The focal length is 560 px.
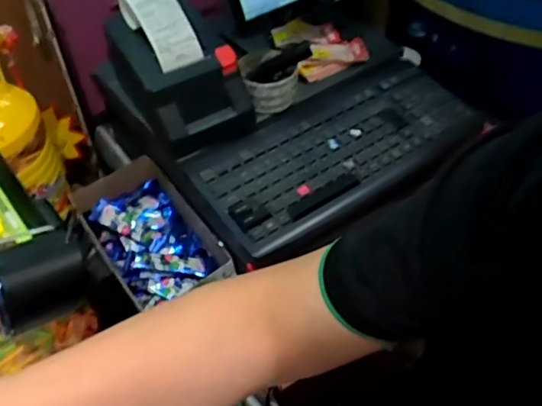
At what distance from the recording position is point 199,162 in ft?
2.281

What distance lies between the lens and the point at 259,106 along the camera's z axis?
737 millimetres

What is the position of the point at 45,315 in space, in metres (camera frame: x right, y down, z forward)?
(-0.193, 0.096, 0.483)

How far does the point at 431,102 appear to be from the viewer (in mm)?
782

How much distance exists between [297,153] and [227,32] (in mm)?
267

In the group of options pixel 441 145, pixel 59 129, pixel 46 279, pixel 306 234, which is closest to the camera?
pixel 46 279

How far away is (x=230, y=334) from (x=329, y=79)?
516mm

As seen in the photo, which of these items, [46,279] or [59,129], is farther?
[59,129]

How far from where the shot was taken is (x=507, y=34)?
870mm

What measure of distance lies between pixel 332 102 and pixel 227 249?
0.258 meters

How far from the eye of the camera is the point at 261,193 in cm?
68.1

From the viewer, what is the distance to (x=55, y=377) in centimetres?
33.2

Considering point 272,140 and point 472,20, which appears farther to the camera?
point 472,20

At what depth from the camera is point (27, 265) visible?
18.34 inches

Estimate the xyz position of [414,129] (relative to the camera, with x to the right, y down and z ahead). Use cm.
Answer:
(19.2, -9.8, 75.2)

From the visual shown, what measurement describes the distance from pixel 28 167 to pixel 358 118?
16.49 inches

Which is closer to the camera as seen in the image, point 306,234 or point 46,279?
point 46,279

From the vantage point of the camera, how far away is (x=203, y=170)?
2.281ft

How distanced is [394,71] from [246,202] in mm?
317

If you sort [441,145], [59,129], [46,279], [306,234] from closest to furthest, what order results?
[46,279] < [306,234] < [441,145] < [59,129]

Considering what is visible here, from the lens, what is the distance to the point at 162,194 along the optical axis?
804mm

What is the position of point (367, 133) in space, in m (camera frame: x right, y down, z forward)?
(0.127, -0.091, 0.743)

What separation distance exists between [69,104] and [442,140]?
0.539 metres
